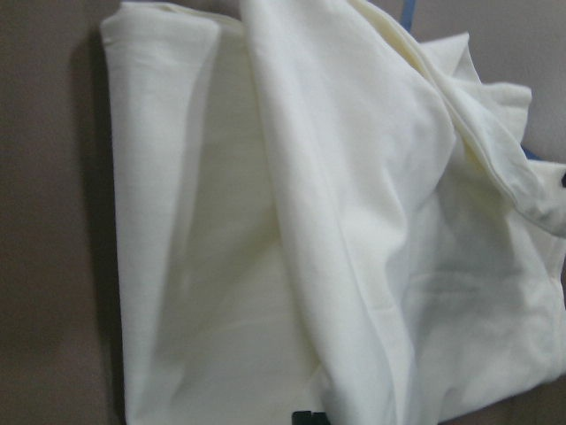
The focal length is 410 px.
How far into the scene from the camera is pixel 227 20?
18.3 cm

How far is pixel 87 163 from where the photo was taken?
6.20 inches

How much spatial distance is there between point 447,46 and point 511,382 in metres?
0.252

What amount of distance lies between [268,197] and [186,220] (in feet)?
0.125

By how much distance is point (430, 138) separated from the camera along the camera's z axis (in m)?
0.249

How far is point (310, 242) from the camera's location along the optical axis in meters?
0.170

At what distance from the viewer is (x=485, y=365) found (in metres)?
0.303

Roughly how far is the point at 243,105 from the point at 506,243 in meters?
0.236

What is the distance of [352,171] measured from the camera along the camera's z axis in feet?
0.686

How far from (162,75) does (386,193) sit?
0.122 metres

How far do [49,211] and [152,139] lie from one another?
0.155 feet

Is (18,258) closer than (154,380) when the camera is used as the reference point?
Yes

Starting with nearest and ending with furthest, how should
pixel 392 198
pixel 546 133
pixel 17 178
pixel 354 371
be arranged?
pixel 17 178 < pixel 354 371 < pixel 392 198 < pixel 546 133

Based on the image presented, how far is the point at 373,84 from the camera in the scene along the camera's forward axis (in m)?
0.223

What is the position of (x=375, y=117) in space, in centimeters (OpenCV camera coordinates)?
(4.9, -5.3, 22.2)

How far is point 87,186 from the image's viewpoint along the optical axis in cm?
15.8

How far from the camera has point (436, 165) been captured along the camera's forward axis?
0.843 feet

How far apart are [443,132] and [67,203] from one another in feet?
0.701

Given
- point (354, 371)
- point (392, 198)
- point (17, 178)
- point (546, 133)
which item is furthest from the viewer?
point (546, 133)

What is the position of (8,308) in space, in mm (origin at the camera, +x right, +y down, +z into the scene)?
(-98, 33, 145)

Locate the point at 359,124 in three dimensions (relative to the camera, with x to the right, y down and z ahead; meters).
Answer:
(0.040, -0.048, 0.216)

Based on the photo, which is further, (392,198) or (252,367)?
(392,198)

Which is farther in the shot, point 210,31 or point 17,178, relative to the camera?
point 210,31
